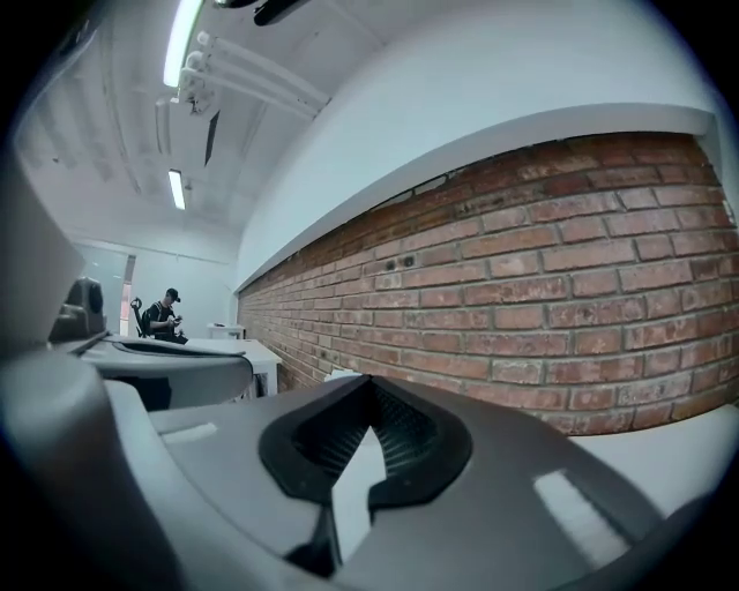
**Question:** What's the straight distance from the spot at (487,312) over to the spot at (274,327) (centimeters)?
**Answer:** roughly 146.8 cm

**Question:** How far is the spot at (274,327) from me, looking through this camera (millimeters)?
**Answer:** Around 1315 mm.

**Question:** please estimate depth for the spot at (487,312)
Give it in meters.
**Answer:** Estimated at 0.353 m.

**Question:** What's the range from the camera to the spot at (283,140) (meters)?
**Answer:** It's 1.601 m away.

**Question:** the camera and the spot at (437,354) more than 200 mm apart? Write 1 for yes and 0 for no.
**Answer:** 1

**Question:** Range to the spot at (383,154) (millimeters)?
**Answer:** Close to 442 mm.

